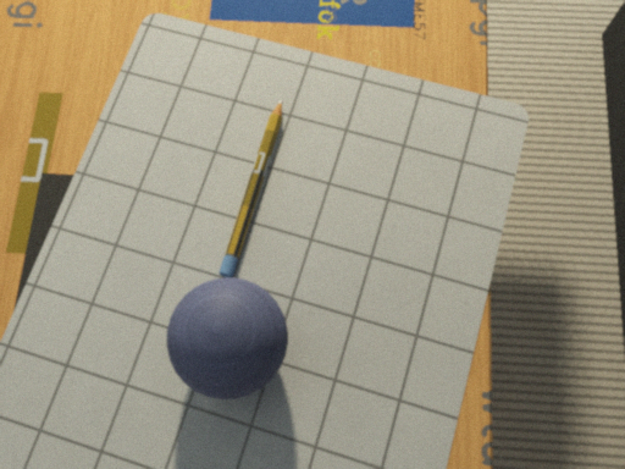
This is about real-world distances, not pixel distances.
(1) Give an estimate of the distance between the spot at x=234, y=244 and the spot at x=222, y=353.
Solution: Approx. 10 centimetres
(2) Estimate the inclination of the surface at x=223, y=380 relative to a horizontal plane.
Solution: Approx. 49°
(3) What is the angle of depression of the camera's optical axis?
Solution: Approx. 73°
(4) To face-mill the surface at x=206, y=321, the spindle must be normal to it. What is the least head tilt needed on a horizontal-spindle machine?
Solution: Approx. 78°
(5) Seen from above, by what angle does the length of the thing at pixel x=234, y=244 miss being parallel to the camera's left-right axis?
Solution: Approx. 75°
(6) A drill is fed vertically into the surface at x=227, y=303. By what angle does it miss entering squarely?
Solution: Approx. 26°
